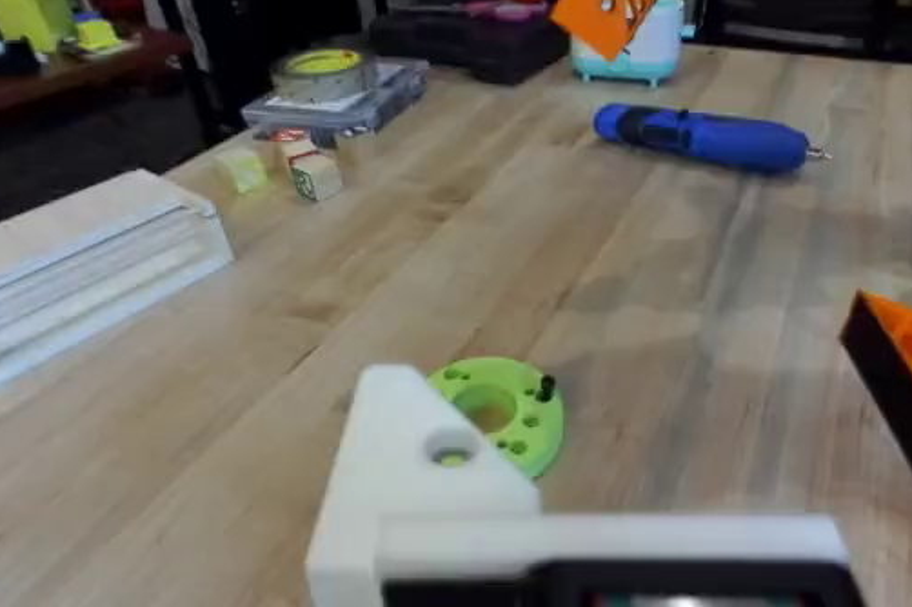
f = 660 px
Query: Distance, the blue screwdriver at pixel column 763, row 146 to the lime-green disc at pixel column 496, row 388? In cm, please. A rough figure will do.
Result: 36 cm
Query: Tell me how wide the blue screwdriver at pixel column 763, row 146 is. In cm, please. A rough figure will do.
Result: 4 cm
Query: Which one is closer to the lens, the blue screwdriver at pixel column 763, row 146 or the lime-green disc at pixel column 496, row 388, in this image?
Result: The lime-green disc
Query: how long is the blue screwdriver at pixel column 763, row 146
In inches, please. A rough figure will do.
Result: 9 in
